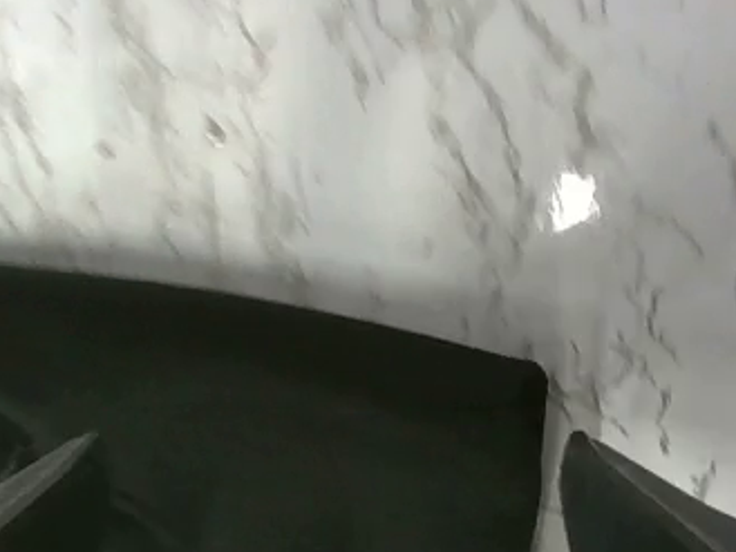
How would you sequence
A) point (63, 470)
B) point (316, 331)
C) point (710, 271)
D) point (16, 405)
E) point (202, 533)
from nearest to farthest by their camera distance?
point (63, 470), point (710, 271), point (316, 331), point (202, 533), point (16, 405)

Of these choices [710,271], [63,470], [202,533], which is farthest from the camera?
[202,533]

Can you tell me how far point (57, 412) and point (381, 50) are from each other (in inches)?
4.71

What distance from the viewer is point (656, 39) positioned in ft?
0.477

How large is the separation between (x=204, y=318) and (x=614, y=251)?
0.090 meters

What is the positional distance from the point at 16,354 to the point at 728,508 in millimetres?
171

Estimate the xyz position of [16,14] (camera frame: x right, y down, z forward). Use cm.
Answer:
(-9.2, -6.8, 23.0)

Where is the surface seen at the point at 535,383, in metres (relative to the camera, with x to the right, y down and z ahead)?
(0.031, 0.020, 0.162)

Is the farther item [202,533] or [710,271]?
[202,533]

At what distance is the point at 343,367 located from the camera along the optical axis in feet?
0.569

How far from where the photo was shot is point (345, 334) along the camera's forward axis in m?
0.177

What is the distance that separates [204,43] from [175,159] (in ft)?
0.094

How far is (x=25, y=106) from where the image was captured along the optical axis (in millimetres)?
236

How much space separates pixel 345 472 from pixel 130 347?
0.063 meters

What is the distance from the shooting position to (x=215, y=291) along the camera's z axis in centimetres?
20.1

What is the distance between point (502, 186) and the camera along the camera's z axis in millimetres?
165

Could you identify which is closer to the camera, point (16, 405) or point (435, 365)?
point (435, 365)

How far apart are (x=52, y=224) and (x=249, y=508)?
103 millimetres

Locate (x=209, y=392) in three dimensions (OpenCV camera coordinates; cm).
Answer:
(-3.5, 2.6, 19.0)

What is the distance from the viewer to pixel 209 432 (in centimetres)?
19.2

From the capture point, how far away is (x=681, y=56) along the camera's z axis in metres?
0.144

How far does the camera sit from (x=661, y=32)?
0.474 feet
